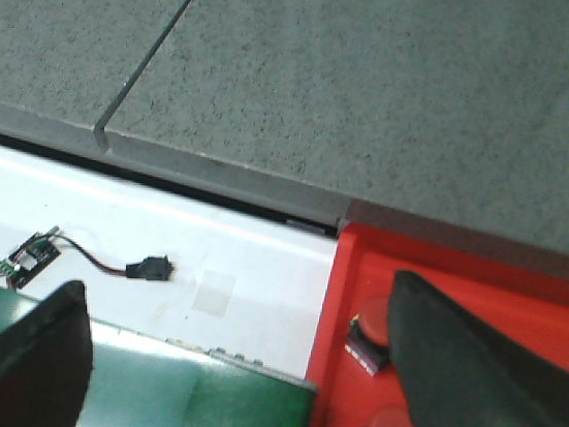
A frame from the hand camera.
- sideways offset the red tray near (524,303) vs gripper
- Seen from the wrist camera, the red tray is offset from the fingertips by 24.6 cm to the right.
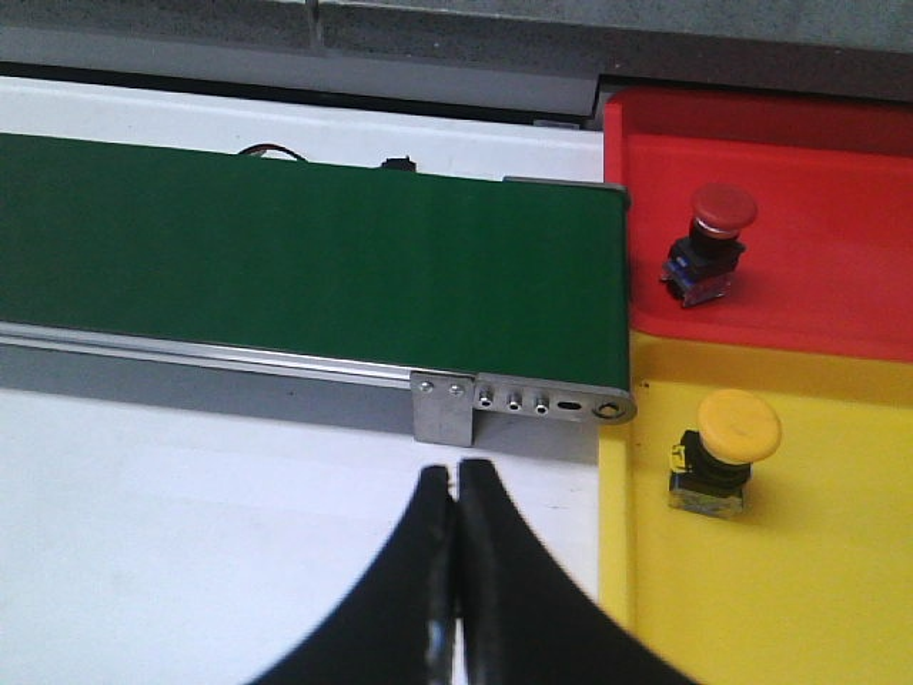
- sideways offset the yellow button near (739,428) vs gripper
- Seen from the wrist camera, the yellow button near (739,428) is offset from the fingertips by 12.8 cm to the right.
